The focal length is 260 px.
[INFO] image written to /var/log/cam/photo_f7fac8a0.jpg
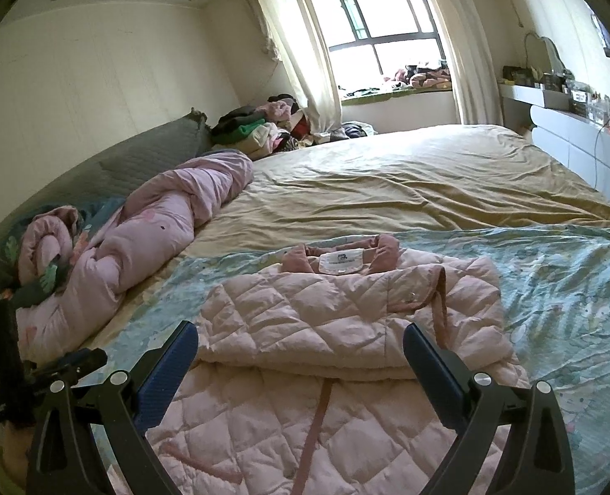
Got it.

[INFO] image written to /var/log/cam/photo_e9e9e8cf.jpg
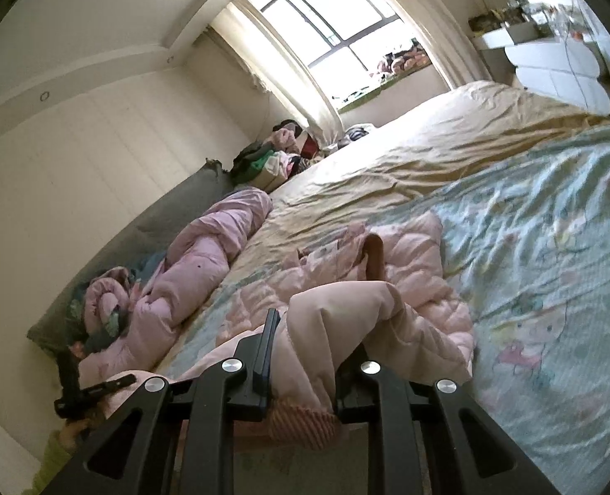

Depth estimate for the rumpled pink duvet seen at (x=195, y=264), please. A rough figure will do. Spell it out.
one thousand twenty-one millimetres
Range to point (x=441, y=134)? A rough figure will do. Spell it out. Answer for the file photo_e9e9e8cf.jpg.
seven hundred fifty-one millimetres
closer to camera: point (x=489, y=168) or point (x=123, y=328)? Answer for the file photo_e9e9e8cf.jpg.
point (x=489, y=168)
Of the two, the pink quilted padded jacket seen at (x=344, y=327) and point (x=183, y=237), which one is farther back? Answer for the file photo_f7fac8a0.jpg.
point (x=183, y=237)
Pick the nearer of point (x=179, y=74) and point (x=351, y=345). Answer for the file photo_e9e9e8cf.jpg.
point (x=351, y=345)
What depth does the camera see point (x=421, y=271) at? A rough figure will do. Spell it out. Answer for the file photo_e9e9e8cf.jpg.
three hundred twenty-two millimetres
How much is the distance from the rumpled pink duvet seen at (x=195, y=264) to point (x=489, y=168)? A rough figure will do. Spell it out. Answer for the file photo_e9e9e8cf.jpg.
one thousand seventy-nine millimetres
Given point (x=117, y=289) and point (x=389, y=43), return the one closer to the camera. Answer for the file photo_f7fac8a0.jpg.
point (x=117, y=289)
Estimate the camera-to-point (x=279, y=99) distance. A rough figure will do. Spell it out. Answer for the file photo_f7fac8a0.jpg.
two thousand two hundred eighty-five millimetres
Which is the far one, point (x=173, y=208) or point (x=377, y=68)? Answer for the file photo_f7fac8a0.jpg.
point (x=377, y=68)
